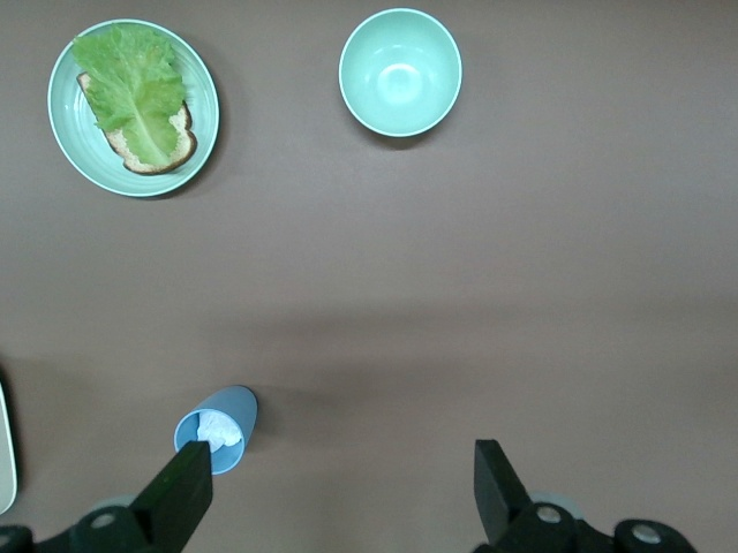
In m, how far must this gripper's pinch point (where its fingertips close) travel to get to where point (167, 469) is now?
0.061

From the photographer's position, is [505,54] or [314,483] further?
[314,483]

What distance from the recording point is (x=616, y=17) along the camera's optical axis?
529 mm

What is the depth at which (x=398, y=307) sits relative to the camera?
583mm

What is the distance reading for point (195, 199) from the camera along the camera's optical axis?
1.837 ft

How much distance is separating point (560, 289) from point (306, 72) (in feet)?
1.383

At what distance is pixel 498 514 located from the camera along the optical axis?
0.120 meters

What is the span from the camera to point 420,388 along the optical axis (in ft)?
1.970

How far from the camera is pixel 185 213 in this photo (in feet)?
1.846

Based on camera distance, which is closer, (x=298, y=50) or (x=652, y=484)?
(x=298, y=50)

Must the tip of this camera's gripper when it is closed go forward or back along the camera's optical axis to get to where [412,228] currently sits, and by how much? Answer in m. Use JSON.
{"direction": "forward", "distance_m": 0.403}

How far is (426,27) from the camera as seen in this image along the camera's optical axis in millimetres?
498

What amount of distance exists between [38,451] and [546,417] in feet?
2.295

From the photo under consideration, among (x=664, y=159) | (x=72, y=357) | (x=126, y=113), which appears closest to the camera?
(x=126, y=113)

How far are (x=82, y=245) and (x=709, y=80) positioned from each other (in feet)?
2.652

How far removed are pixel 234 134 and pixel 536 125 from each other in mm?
372

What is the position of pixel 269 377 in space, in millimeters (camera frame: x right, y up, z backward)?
(-138, -128, -597)

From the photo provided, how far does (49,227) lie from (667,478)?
89.8cm

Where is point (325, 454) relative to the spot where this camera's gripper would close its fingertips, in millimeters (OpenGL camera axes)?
(-54, -177, -451)

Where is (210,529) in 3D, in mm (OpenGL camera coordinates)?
(-232, -354, -633)

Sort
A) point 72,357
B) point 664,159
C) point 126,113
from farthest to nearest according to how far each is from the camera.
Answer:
point 72,357 > point 664,159 > point 126,113

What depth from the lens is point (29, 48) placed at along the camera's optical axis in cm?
53.1

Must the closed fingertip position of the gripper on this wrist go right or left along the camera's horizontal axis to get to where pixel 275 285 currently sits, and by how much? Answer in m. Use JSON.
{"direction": "left", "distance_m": 0.116}

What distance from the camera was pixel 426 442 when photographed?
24.11 inches

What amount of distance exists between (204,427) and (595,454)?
52.4cm

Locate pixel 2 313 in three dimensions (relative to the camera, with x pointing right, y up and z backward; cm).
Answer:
(-48.4, -4.3, -58.0)

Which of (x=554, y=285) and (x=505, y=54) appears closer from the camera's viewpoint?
(x=505, y=54)
